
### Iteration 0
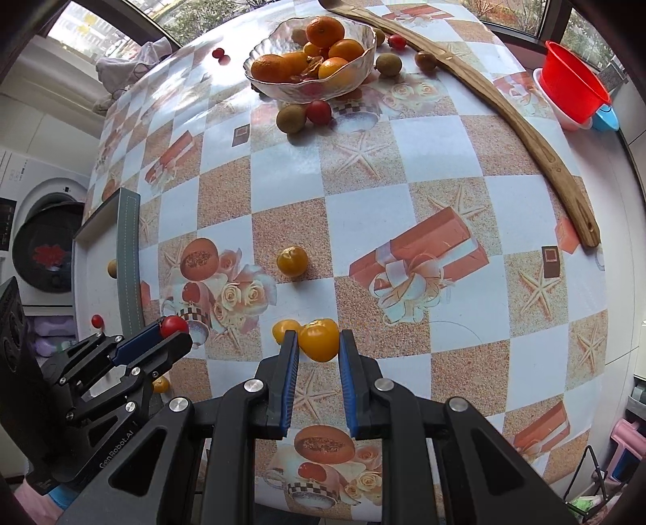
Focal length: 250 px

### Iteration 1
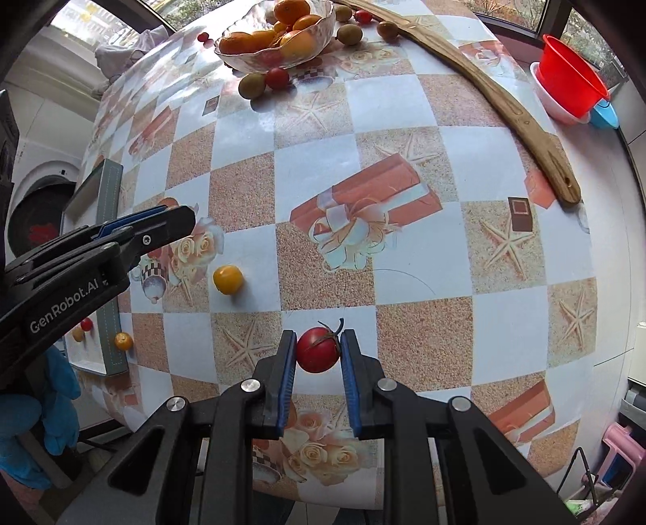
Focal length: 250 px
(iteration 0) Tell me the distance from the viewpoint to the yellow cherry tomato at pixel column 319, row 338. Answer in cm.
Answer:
11.6
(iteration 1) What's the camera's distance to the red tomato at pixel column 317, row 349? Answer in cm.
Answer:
11.1
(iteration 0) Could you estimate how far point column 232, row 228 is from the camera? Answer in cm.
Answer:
21.4
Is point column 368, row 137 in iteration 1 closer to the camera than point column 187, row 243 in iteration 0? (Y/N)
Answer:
Y
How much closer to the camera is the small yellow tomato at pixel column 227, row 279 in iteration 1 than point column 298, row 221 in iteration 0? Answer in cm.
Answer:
2.6
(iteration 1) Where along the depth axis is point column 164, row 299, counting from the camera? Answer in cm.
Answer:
21.1
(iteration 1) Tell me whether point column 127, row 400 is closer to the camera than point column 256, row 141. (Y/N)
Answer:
N
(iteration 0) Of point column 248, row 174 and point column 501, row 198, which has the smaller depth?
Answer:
point column 501, row 198
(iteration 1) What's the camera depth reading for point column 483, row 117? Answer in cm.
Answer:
13.7
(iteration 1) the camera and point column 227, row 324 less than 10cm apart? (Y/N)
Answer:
N
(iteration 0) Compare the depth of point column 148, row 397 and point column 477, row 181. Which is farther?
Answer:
point column 477, row 181
